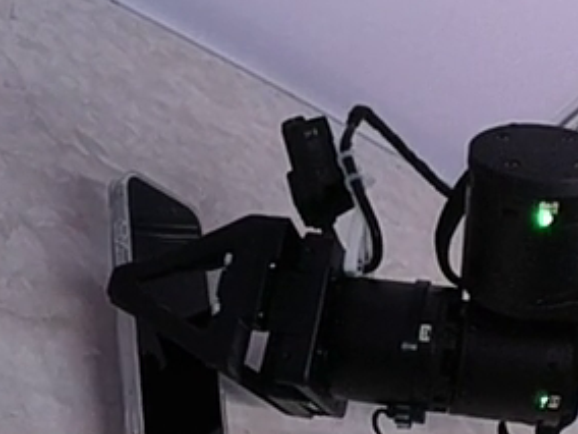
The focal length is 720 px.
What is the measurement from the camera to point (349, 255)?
323 mm

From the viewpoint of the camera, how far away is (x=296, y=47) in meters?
0.752

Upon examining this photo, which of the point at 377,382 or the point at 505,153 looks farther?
the point at 377,382

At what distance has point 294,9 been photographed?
0.712 metres

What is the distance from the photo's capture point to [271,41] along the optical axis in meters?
0.735

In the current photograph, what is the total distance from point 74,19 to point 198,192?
0.563ft

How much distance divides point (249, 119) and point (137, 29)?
0.128m

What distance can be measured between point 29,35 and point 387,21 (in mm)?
420

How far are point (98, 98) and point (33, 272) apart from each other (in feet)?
0.592

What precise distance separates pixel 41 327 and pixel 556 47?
2.531 feet

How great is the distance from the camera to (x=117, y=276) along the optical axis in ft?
1.042

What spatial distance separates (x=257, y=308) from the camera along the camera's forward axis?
28.8cm

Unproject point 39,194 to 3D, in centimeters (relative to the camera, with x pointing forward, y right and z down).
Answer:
(38.5, -13.9, -1.2)

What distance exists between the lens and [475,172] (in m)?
0.268

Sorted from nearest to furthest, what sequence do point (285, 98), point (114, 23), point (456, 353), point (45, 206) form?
point (456, 353) → point (45, 206) → point (114, 23) → point (285, 98)

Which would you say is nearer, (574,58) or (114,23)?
(114,23)

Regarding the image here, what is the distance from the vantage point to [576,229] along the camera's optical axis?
253mm

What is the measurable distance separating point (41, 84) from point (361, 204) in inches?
9.35

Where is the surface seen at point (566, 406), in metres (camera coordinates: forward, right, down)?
(0.282, 0.118, 0.079)

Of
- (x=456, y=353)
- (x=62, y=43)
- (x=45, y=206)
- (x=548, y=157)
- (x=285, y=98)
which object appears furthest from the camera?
(x=285, y=98)

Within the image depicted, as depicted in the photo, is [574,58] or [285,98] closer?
[285,98]

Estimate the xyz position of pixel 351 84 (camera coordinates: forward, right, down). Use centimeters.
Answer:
(81.9, 7.3, -15.1)

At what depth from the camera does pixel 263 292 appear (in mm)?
290
